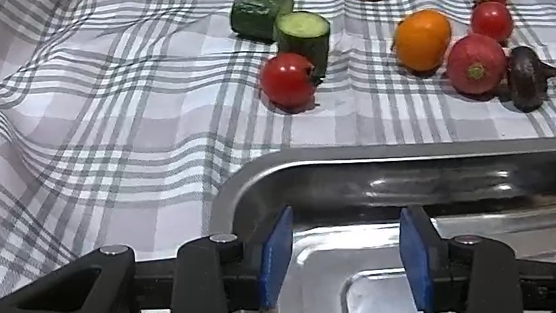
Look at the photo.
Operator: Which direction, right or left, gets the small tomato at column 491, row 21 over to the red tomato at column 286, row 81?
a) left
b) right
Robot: a
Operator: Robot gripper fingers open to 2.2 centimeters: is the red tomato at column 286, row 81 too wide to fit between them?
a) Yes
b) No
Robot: a
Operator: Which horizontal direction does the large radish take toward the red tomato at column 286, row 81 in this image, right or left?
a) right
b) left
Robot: b
